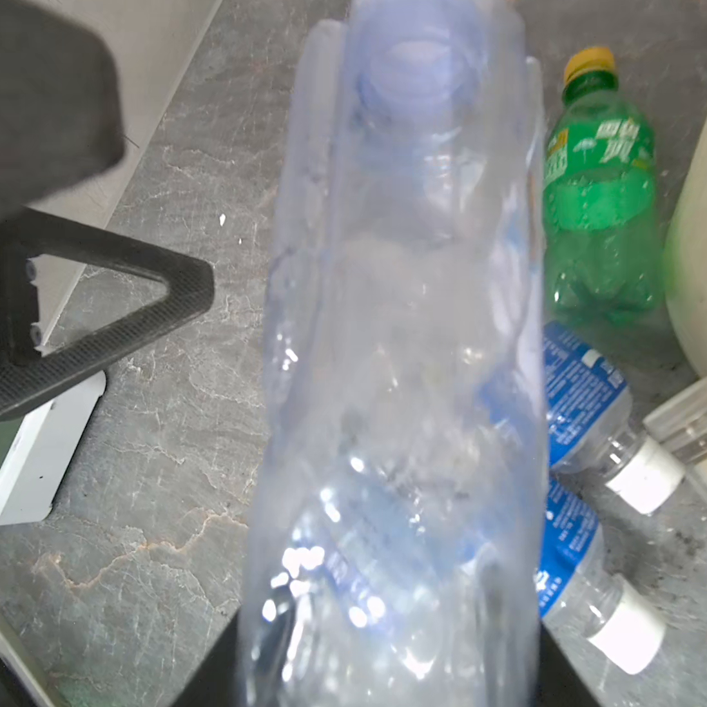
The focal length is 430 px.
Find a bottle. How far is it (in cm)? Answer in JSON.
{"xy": [603, 241], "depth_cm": 22.5}
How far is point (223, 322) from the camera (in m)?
0.37
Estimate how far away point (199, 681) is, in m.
0.06
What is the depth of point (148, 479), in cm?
35.9
